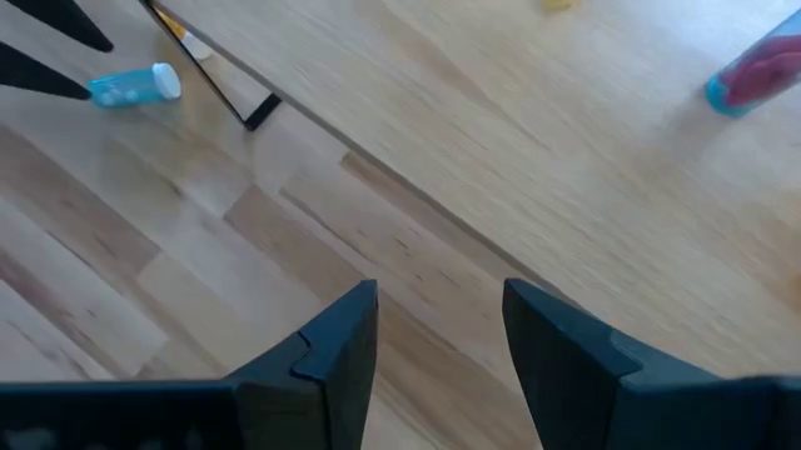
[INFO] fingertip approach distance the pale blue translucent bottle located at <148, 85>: 25 centimeters
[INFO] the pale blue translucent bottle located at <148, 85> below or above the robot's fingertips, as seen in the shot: above
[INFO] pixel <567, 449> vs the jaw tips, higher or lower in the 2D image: lower
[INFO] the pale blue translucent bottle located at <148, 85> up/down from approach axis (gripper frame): up by 5 centimeters
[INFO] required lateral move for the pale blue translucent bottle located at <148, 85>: left
